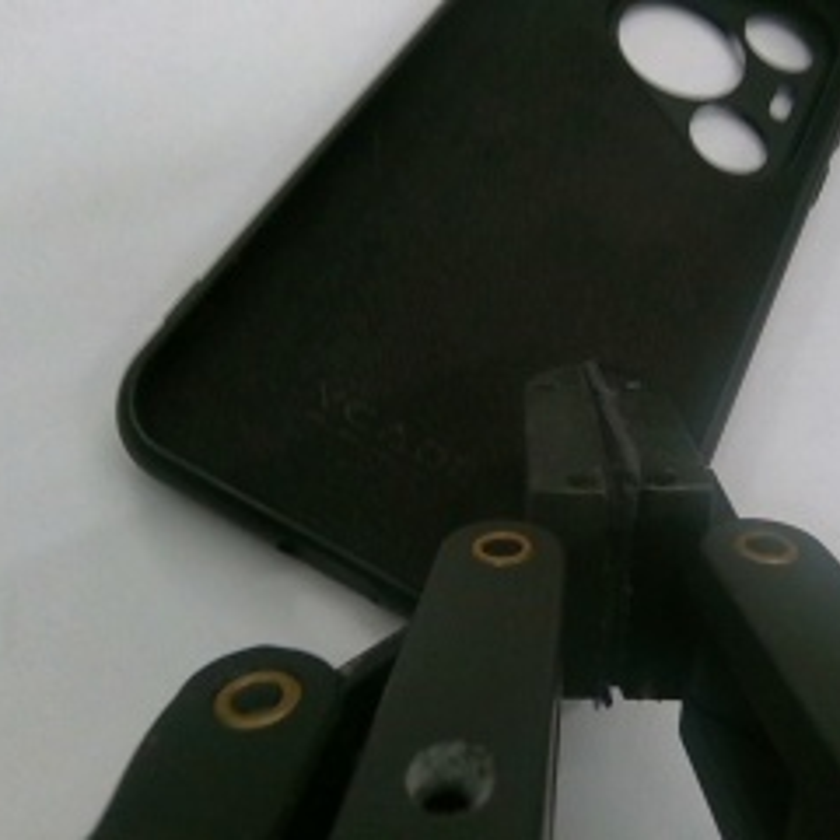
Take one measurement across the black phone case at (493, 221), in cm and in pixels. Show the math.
True size ≈ 8.4 cm
Edge pixels: (358, 102), (720, 422)
Size in pixels = √((720 - 358)² + (422 - 102)²) = 483 px
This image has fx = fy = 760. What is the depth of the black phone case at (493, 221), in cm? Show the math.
Distance = focal length × true size / size in pixels = 760 × 8.4 / 483 = 13.2 cm
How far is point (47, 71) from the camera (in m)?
0.13
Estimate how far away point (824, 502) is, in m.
0.13
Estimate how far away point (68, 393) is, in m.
0.11
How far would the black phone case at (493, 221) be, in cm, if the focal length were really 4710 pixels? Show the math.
Distance = focal length × true size / size in pixels = 4710 × 8.4 / 483 = 81.9 cm
